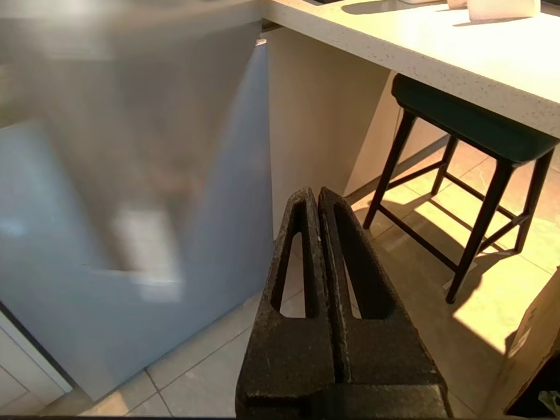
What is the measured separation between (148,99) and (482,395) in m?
1.08

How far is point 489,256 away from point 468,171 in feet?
1.55

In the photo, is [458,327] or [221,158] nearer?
[221,158]

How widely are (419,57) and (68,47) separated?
495mm

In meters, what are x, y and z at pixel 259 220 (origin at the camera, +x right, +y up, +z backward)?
(-0.054, -0.027, -1.037)

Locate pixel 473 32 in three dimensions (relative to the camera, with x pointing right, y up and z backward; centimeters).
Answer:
(30.5, 28.0, -60.9)

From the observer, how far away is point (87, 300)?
803mm

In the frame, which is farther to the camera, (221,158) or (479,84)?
(221,158)

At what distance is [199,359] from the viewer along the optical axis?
3.611 ft

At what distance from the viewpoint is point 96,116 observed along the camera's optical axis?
619 millimetres

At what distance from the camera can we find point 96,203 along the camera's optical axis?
69.9 cm

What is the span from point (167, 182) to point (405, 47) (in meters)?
0.49

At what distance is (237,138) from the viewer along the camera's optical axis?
833mm

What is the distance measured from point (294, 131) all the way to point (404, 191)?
72.0 centimetres

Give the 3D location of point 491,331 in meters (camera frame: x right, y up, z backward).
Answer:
(0.622, -0.358, -1.139)

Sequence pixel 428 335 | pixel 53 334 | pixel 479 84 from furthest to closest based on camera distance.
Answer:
pixel 428 335 > pixel 53 334 > pixel 479 84

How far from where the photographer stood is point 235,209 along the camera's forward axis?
0.95 m

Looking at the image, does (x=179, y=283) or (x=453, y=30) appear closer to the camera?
(x=453, y=30)

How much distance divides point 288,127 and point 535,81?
2.030 feet

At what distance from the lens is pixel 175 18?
615 mm

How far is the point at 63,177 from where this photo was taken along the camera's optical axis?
637mm

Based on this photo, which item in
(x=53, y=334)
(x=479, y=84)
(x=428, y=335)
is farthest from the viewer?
(x=428, y=335)

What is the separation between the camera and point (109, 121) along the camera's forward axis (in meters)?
0.64
